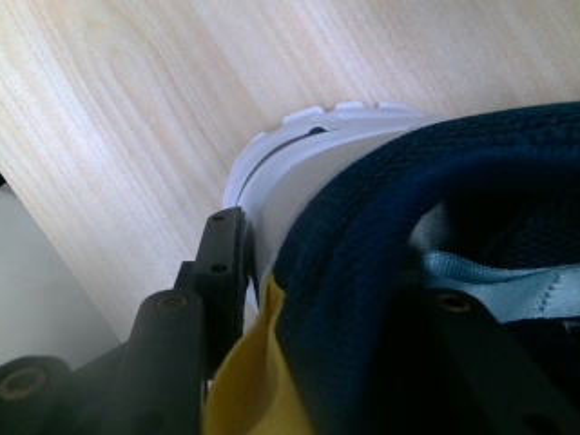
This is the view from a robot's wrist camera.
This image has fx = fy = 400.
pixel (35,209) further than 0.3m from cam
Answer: No
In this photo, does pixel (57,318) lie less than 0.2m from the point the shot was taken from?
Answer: No
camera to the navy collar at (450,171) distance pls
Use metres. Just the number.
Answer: 0.079
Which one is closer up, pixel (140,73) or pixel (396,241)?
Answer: pixel (396,241)
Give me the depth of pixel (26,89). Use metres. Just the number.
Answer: 0.149
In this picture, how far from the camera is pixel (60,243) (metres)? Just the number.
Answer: 0.162
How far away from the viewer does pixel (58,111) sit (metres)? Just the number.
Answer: 0.149
